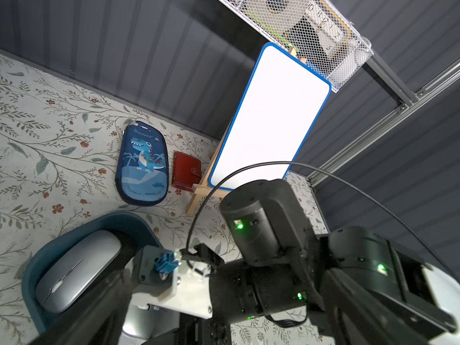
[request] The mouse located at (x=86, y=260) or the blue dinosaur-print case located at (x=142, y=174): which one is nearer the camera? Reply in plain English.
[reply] In this photo, of the mouse located at (x=86, y=260) and the blue dinosaur-print case located at (x=142, y=174), the one closer to the camera is the mouse.
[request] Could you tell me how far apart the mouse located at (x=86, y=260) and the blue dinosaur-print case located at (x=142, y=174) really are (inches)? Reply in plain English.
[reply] The real-world distance between the mouse located at (x=86, y=260) and the blue dinosaur-print case located at (x=142, y=174) is approximately 7.4 in.
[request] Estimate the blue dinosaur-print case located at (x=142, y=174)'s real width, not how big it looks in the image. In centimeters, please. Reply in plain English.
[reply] The real width of the blue dinosaur-print case located at (x=142, y=174) is roughly 10.8 cm.
